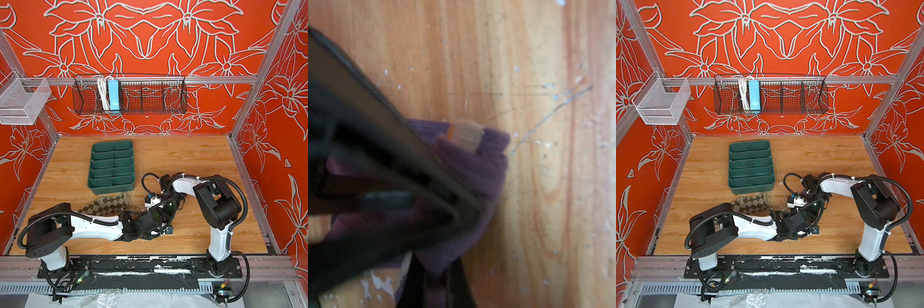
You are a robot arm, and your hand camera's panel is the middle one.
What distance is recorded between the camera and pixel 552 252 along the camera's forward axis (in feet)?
0.274

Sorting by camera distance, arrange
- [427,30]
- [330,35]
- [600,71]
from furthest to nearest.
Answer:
[330,35] > [427,30] > [600,71]

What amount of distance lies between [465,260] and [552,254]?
0.140 feet

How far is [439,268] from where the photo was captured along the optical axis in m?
0.070

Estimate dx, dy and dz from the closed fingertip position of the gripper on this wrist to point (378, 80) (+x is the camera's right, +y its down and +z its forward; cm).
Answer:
(-4.0, -9.4, 1.3)

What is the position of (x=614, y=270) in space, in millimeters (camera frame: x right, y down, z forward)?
(56, 41, 77)

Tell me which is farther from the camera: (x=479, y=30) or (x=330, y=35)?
(x=330, y=35)

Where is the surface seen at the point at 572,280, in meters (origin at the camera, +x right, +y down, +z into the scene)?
(0.045, 0.049, 0.082)

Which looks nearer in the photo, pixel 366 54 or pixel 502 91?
pixel 502 91

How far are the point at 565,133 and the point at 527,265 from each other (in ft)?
0.190

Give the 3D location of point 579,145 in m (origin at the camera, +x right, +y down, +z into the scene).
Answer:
(0.044, -0.003, 0.075)

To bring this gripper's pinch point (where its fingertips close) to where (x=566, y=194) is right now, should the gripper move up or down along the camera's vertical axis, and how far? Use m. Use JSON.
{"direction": "up", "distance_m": 0.033}

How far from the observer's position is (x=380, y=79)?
106mm

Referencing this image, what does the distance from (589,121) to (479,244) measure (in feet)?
0.232

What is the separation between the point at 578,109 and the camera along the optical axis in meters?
0.074

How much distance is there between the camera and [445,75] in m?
0.090

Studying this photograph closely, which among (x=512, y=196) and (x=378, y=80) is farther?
(x=378, y=80)

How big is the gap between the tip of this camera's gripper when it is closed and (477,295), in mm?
35

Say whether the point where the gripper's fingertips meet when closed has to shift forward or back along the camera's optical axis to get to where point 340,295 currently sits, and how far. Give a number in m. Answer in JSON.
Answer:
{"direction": "forward", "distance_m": 0.062}

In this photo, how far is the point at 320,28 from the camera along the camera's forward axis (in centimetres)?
12.3

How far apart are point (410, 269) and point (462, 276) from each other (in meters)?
0.021

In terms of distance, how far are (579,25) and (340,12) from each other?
0.150 metres

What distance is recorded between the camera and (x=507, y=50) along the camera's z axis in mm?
79

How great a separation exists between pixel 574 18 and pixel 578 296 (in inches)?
4.06

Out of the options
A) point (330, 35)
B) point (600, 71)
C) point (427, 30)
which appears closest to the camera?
point (600, 71)

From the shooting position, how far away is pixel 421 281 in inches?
2.57

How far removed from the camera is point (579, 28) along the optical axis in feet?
0.231
